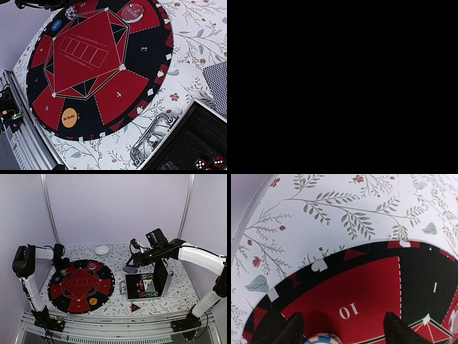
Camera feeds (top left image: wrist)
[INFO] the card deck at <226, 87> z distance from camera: 23.7 cm.
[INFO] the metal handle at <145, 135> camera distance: 29.4 cm.
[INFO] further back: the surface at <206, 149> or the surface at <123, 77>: The surface at <123, 77>.
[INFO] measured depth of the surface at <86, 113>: 37.0 cm.
